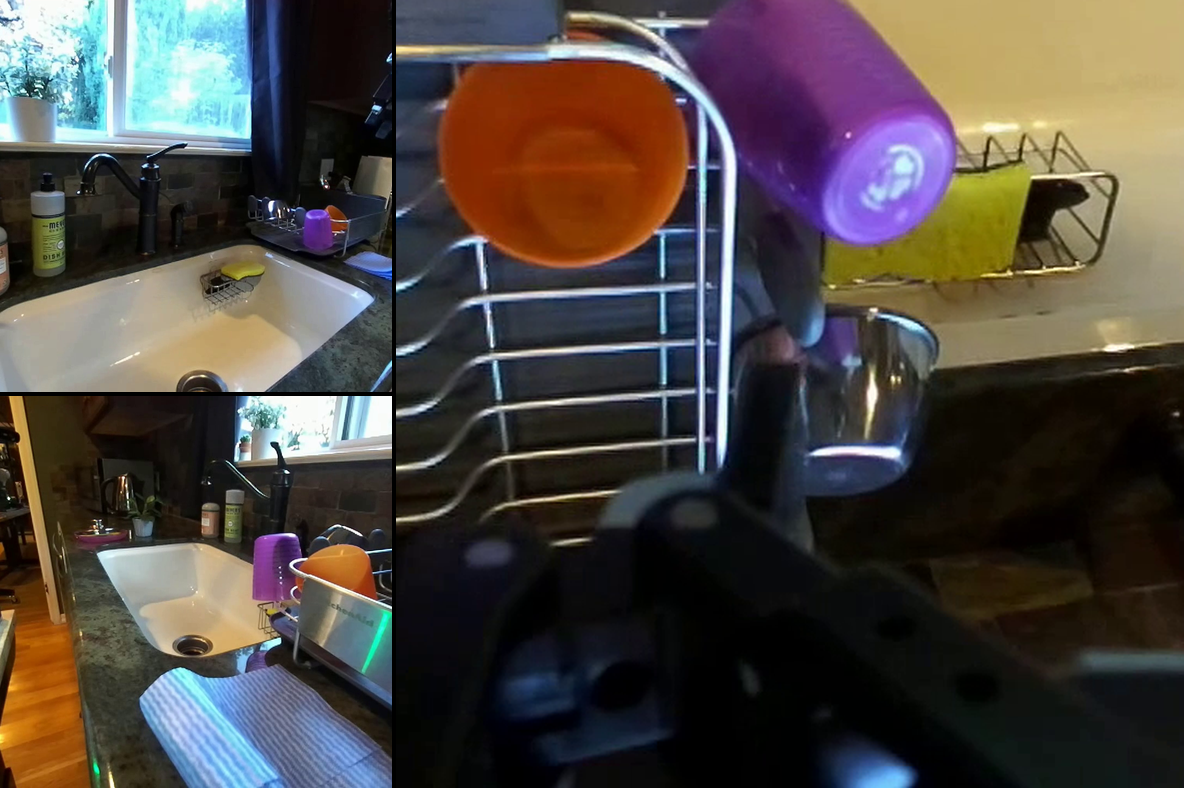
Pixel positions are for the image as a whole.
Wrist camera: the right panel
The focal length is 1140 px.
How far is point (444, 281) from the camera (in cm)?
48.5
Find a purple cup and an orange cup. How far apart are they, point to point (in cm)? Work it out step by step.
Purple cup: pixel (828, 112), depth ≈ 36.9 cm
Orange cup: pixel (565, 164), depth ≈ 39.0 cm
Difference in the image plane ≈ 9.2 cm
Depth difference = 39.0 - 36.9 = 2.1 cm
Straight-line distance = √(difference in the image plane² + depth difference²) = √(9.2² + 2.1²) = 9.4 cm
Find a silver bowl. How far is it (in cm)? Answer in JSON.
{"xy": [877, 394], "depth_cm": 44.6}
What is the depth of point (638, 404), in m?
0.54
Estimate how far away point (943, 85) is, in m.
0.78
